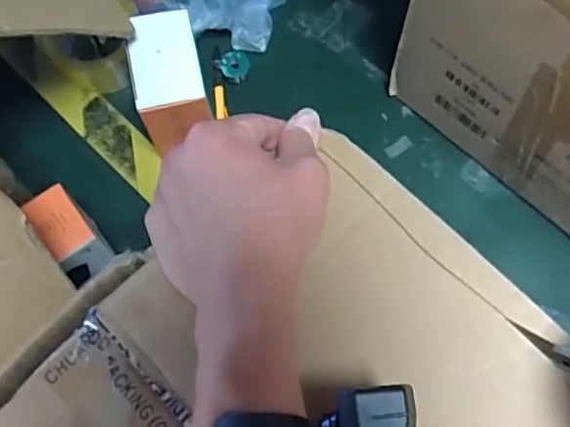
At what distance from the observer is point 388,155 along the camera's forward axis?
2.126 feet

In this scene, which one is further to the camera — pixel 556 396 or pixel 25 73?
pixel 25 73

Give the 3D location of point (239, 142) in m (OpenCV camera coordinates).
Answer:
(-0.023, -0.036, 0.305)

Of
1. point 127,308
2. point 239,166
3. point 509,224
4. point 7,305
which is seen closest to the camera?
point 239,166

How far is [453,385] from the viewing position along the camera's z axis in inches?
12.61

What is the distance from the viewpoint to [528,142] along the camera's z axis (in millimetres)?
550

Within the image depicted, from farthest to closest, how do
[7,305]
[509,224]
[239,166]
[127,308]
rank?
[509,224] > [7,305] > [127,308] > [239,166]

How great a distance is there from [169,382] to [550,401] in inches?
7.85

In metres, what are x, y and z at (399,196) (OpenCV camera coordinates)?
(0.066, -0.010, 0.350)

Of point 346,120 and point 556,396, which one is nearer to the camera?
point 556,396

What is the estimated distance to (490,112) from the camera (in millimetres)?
556

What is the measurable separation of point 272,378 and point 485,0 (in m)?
0.34

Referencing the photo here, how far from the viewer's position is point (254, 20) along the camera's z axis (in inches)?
26.06

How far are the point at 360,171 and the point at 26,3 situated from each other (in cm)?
29.5

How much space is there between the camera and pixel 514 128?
549mm

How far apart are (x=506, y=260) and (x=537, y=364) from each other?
31.8 cm

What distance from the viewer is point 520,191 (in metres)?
0.62

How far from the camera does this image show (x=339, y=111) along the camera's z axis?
667 mm

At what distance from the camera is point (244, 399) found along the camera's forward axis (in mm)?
259

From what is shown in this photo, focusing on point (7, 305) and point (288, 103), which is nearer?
point (7, 305)

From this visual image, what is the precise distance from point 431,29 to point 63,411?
424 millimetres

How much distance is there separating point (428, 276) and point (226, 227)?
11.9 centimetres

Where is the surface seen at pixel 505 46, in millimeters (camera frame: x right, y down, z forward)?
(175, -132, 479)
